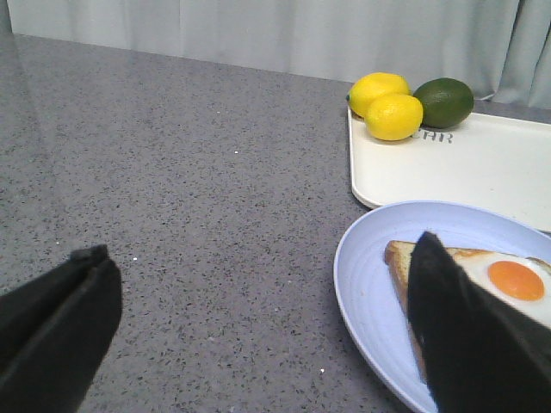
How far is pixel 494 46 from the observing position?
2.169 feet

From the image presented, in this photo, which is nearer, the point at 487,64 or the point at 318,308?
the point at 318,308

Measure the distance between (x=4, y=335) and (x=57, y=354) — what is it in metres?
0.012

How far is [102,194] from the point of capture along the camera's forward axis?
40.1 centimetres

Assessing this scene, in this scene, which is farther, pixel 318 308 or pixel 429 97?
pixel 429 97

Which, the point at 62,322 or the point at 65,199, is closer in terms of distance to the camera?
the point at 62,322

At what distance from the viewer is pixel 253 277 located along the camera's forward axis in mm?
336

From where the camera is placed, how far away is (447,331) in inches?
3.43

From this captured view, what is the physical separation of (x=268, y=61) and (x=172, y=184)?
36.5 cm

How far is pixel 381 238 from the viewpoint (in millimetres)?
371

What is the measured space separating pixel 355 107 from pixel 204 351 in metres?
0.396

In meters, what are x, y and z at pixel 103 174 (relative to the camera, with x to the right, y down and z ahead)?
(-0.174, -0.013, 0.428)

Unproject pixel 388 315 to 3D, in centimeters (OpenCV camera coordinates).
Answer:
(8.4, 9.5, 31.6)

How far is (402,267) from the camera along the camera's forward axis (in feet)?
1.089

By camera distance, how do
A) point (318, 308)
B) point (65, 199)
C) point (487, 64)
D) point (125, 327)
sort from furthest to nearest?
point (487, 64)
point (65, 199)
point (318, 308)
point (125, 327)

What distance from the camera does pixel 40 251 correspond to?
0.335 m

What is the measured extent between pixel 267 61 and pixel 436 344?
668 millimetres

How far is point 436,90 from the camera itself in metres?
0.559

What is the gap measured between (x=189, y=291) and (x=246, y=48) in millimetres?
491

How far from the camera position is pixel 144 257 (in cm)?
34.2

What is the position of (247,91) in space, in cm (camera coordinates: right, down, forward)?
(-4.3, -14.4, 63.6)

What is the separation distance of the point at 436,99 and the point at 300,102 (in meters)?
0.187

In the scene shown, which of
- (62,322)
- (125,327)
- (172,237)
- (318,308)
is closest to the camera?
(62,322)
